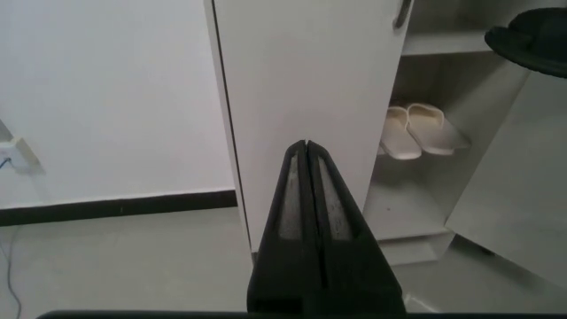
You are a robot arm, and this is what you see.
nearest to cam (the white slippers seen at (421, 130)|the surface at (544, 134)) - the surface at (544, 134)
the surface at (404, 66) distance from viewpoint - 0.702 m
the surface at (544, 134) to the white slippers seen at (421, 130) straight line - 0.197 m
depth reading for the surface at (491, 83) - 0.542 m
